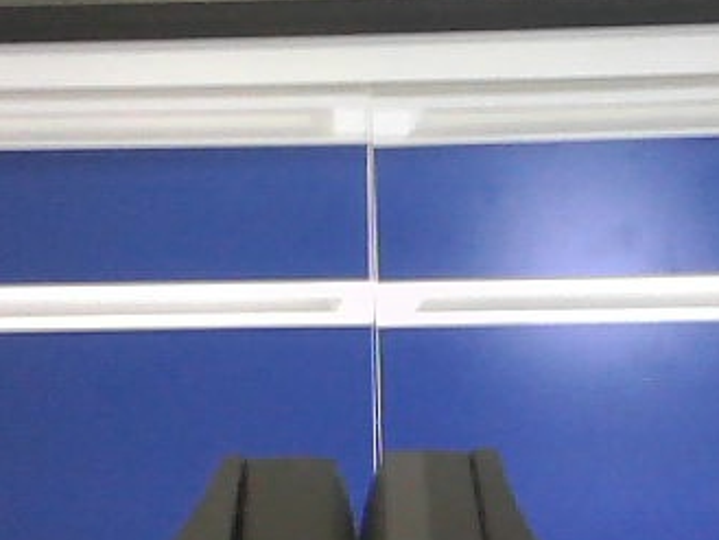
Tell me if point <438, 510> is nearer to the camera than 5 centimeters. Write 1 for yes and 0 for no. 0
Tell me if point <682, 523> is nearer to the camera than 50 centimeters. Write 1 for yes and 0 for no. 0
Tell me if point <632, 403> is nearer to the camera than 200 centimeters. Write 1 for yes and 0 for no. 1
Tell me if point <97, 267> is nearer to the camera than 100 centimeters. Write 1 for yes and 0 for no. 1
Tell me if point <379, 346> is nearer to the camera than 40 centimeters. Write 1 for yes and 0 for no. 0
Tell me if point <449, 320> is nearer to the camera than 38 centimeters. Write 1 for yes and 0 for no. 0
